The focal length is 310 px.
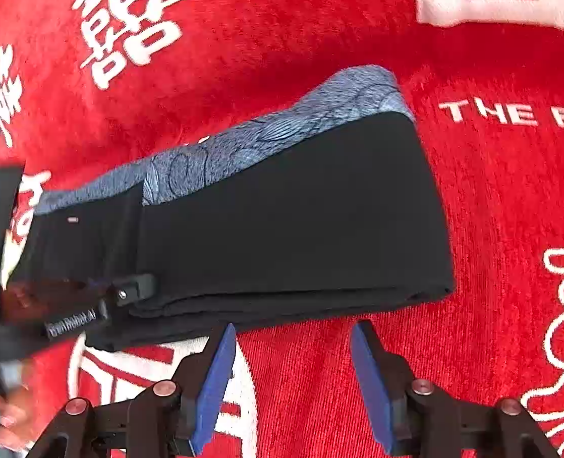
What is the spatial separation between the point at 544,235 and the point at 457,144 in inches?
3.90

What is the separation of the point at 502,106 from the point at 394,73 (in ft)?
0.333

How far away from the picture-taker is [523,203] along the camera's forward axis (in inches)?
6.82

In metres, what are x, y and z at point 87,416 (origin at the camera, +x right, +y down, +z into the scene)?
(-0.053, 0.048, 0.060)

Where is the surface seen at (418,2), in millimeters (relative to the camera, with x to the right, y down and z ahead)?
(98, -171, 170)

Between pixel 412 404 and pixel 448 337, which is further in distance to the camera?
pixel 448 337

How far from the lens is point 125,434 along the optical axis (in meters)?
0.062

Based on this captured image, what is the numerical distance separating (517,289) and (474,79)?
0.189m

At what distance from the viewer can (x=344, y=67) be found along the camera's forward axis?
0.803 ft

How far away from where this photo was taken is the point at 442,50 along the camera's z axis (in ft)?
0.671

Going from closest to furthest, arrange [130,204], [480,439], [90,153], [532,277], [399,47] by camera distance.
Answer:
[480,439], [532,277], [399,47], [130,204], [90,153]

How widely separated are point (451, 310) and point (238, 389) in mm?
151

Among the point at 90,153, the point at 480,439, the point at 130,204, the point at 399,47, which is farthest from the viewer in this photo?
the point at 90,153

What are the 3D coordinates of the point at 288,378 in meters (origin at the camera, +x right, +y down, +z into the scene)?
(0.004, 0.096, 0.186)

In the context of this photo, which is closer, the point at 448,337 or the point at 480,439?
the point at 480,439

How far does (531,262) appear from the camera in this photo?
6.12 inches

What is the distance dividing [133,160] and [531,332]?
0.484 meters

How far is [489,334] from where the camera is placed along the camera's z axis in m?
0.151

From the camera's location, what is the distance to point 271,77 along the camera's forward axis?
0.874 ft

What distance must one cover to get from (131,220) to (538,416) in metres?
0.365

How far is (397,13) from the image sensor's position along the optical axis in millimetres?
184

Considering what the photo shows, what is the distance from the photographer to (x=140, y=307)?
0.678ft

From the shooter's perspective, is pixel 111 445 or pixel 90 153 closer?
pixel 111 445
